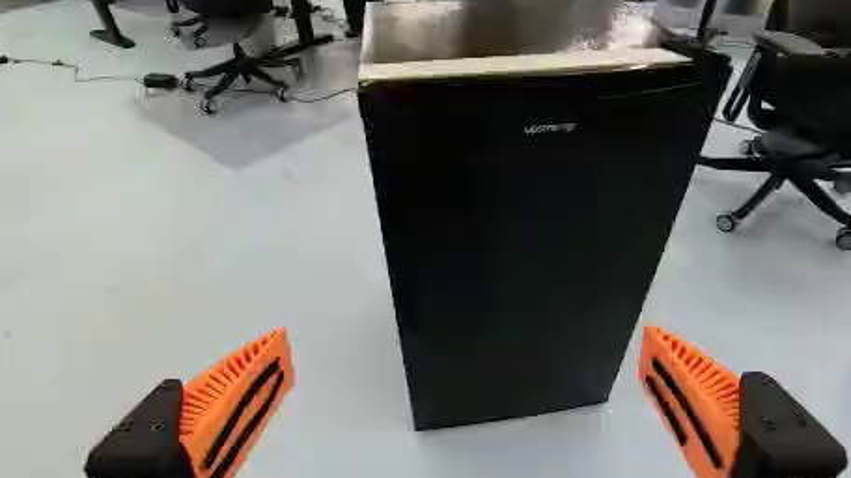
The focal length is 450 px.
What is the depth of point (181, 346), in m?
1.18
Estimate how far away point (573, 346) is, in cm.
87.5
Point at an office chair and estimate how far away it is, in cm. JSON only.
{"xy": [850, 55], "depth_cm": 151.3}
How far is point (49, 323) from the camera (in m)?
1.25
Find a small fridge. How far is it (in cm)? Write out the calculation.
Location: (532, 241)
Endpoints: (379, 218), (682, 199)
Size in pixels = sqrt((682 - 379)^2 + (218 - 199)^2) = 304 px
Actual size ≈ 45.4 cm
Depth = focal length * actual size / size in pixels = 450 * 45.4 / 304 = 67.2 cm
